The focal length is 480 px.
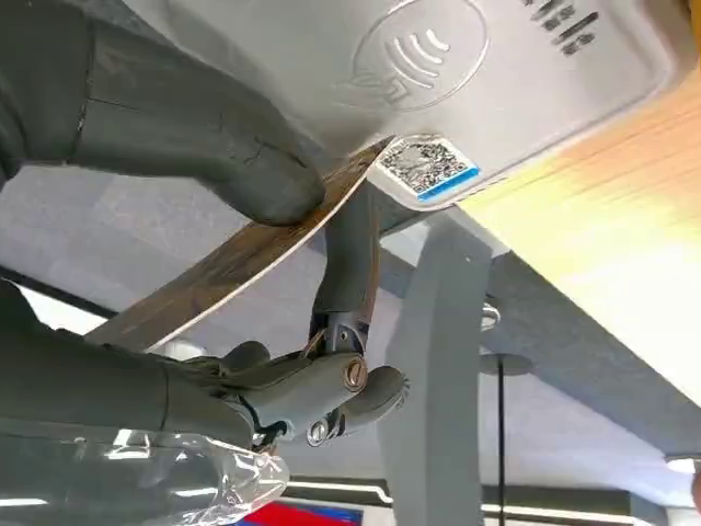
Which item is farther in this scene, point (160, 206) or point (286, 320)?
point (286, 320)

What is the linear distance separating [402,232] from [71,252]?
1386mm

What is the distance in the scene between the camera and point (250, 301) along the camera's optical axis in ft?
7.134

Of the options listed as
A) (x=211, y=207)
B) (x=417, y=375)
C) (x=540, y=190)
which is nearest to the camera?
(x=540, y=190)

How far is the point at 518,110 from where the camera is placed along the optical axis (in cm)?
12.7

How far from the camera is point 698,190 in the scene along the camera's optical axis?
188mm

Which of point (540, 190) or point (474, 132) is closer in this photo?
point (474, 132)

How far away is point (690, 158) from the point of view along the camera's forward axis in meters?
0.176

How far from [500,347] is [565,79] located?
7.365 feet

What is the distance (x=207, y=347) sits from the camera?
2765mm

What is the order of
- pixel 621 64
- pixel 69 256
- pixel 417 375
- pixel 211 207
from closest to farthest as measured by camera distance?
pixel 621 64
pixel 417 375
pixel 211 207
pixel 69 256

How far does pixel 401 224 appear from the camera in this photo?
1492 millimetres

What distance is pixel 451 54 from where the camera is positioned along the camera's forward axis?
0.115m

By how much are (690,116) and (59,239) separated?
207.6cm

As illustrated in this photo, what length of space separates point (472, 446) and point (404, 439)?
7.46 inches

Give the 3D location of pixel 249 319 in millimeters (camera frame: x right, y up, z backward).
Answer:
(-511, -283, -2340)

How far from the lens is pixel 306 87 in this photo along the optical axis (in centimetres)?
12.9

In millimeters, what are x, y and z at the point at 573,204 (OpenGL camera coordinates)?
(89, 24, -200)

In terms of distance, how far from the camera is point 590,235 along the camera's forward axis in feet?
0.701

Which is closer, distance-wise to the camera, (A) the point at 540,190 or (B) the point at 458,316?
(A) the point at 540,190

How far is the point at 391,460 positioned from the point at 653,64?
114.3 cm

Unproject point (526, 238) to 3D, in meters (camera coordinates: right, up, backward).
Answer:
(0.078, 0.011, -0.220)

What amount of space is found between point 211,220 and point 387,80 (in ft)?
5.117
